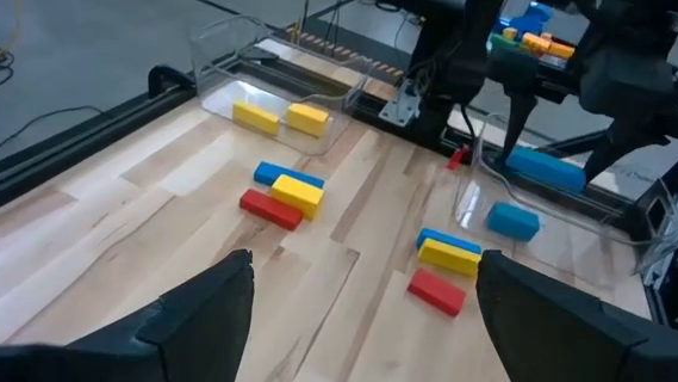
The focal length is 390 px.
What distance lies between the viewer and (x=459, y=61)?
0.56 meters

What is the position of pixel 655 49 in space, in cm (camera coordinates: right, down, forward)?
(24.5, -10.9, 30.2)

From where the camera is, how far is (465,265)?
46.6 cm

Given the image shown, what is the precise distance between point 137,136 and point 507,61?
1.542ft

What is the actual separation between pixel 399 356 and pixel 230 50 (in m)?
0.59

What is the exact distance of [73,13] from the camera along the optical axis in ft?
8.66

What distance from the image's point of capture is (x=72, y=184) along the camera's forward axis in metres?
0.44

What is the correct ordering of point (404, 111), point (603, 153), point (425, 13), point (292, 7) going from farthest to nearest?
point (292, 7) → point (425, 13) → point (404, 111) → point (603, 153)

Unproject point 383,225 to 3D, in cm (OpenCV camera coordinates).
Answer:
(5.8, 4.5, 50.8)

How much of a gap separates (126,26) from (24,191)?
276.5cm

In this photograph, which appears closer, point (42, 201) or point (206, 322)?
point (206, 322)

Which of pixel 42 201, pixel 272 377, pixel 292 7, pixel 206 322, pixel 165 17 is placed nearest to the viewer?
pixel 206 322

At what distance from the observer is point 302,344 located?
1.194 feet

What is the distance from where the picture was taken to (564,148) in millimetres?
593

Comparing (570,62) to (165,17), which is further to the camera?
(165,17)

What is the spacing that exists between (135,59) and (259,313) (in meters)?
2.50

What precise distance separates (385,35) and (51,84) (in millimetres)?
2493

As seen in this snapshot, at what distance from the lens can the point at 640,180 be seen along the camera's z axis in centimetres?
68.0

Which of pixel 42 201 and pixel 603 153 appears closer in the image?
pixel 603 153

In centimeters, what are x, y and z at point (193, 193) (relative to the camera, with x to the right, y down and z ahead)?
(-18.1, 0.4, 47.5)

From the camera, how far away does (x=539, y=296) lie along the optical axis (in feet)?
0.26

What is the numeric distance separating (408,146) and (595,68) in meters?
0.37

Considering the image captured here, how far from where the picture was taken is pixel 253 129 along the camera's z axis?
0.60 meters
